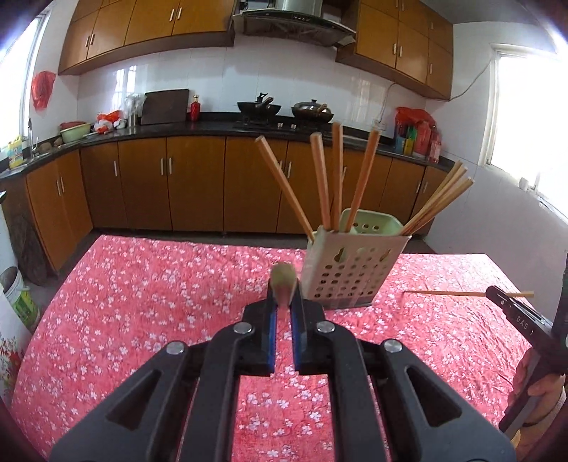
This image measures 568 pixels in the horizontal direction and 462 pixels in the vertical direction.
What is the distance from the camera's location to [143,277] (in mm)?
315

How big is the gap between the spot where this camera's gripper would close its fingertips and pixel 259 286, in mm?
228

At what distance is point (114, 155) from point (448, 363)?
1784mm

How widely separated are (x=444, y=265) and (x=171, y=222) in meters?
1.567

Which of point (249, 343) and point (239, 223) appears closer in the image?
point (249, 343)

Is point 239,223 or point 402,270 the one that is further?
point 239,223

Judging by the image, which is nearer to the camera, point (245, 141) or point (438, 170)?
point (245, 141)

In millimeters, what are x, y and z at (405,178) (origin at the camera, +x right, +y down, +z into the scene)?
(982, -431, 1520)

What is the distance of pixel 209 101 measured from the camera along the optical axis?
4.931ft

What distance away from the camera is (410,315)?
322 mm

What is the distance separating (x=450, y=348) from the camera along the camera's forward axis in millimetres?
251

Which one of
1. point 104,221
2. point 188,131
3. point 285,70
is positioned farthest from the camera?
point 285,70

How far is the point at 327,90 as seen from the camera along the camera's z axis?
1.600m

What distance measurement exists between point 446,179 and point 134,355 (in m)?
0.457

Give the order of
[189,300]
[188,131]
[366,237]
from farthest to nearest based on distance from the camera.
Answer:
[188,131] → [189,300] → [366,237]

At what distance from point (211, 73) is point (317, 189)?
1.312 m

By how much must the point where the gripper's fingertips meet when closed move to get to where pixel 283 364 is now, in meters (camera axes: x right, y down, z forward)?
(0.000, 0.129, 0.105)

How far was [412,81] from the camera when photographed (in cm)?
132.7

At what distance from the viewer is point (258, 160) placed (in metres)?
1.304

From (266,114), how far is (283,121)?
204 mm

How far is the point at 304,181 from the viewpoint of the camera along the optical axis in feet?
4.673

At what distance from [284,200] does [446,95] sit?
1.904 meters

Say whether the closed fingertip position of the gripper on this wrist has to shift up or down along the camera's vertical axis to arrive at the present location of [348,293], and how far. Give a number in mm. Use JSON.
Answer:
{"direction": "down", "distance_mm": 58}

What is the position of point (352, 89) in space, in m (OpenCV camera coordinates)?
(0.635, -1.298, 1.612)

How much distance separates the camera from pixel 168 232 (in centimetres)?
149.5

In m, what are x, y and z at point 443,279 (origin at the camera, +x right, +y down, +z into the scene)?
(0.395, 0.117, 0.422)

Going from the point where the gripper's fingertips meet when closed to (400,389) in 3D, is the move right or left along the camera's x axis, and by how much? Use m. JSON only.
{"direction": "right", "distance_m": 0.032}
